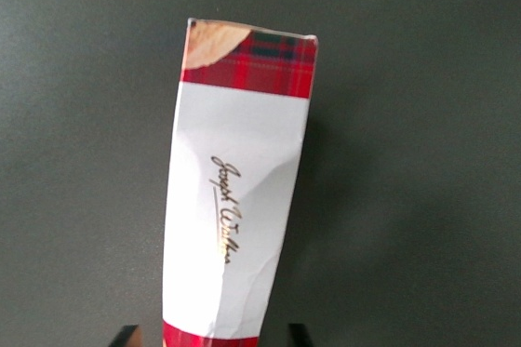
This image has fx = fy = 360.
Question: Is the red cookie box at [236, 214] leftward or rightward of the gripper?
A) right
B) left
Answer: A

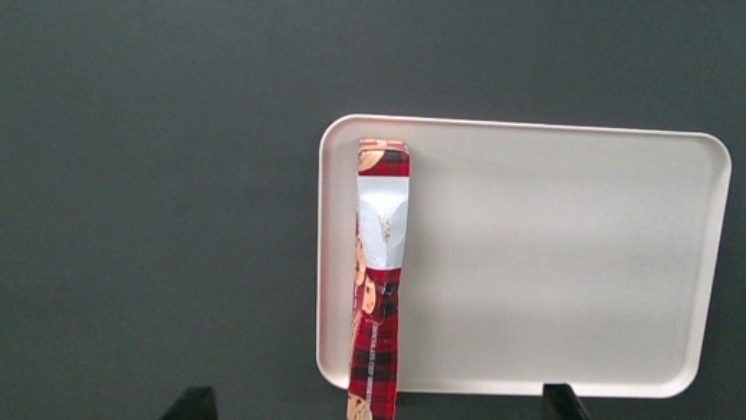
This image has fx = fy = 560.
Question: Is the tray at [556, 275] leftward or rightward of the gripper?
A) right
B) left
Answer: A

